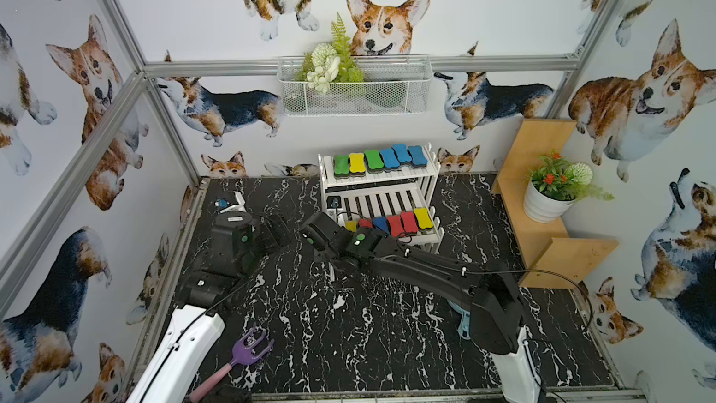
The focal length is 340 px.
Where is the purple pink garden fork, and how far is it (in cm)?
(244, 353), 85.2 cm
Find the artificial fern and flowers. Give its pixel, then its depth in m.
(327, 65), 0.807 m
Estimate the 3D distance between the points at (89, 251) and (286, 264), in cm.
47.2
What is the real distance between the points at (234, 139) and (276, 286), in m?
0.515
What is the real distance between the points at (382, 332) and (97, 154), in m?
0.775
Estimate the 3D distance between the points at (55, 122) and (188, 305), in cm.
47.4
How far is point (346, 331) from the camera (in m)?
0.885
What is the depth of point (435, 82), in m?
1.004
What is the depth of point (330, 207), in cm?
77.3
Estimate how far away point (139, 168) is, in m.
0.933
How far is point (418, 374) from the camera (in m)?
0.821
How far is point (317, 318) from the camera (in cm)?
90.9
